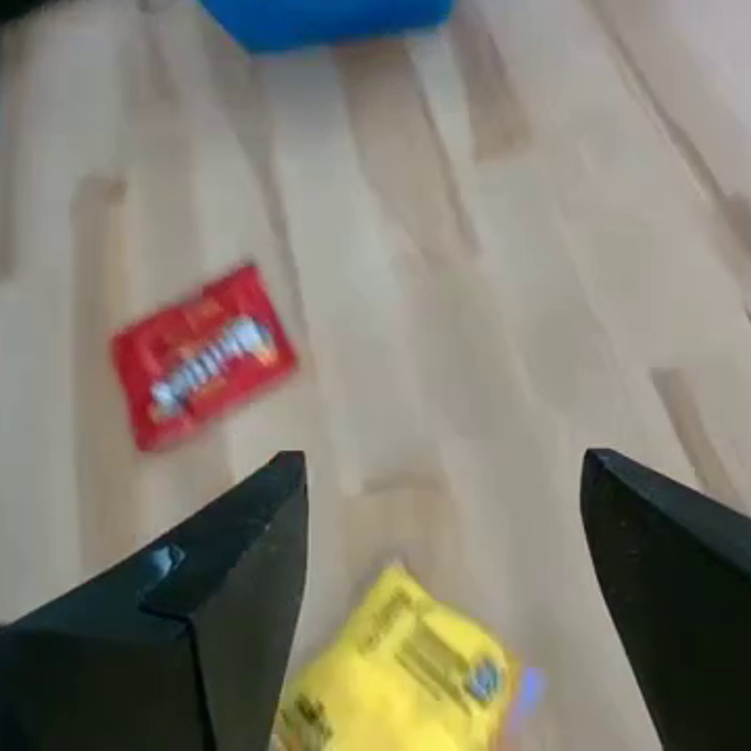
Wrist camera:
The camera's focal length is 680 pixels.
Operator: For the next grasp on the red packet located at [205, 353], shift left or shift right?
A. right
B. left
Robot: B. left
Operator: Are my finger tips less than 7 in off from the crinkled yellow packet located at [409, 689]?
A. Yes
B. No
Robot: A. Yes
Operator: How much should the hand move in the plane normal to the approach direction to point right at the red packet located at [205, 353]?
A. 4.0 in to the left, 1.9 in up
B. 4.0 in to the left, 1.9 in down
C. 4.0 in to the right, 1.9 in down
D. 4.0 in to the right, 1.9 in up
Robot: B. 4.0 in to the left, 1.9 in down
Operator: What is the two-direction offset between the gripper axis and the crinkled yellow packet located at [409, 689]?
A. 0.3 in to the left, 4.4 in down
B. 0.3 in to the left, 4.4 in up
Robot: A. 0.3 in to the left, 4.4 in down
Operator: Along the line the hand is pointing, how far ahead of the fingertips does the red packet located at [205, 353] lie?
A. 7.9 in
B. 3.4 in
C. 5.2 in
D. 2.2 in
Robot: A. 7.9 in
